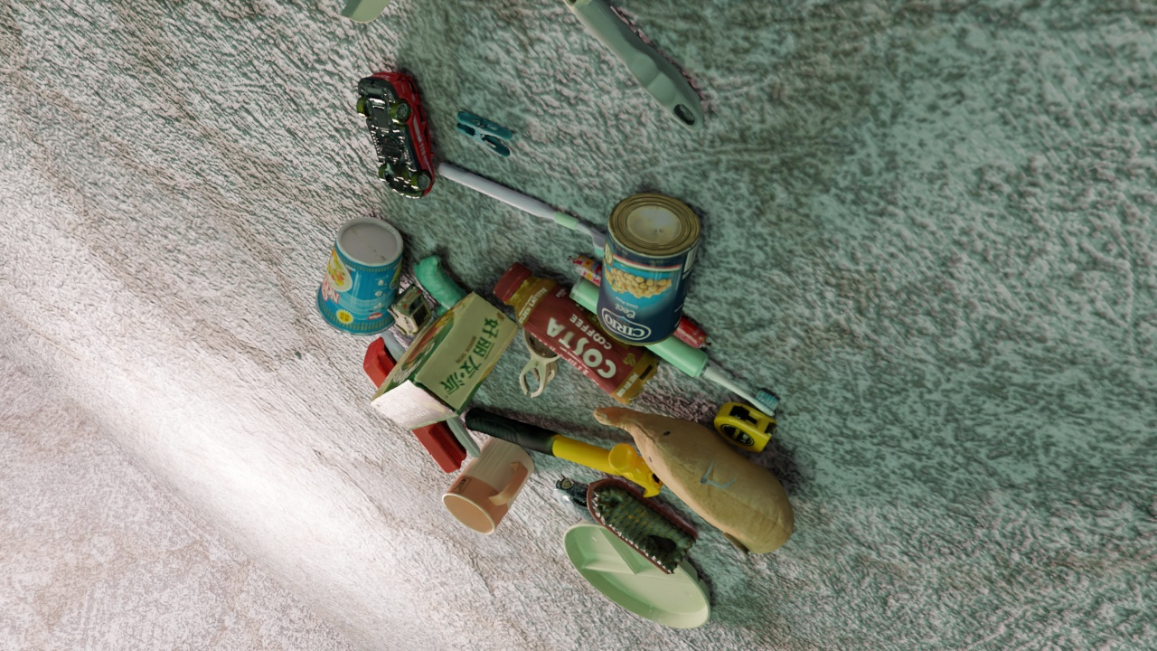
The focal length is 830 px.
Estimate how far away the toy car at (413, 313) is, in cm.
93.3
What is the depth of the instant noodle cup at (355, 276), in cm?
92.1
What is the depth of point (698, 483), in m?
0.79
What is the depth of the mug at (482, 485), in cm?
110.0
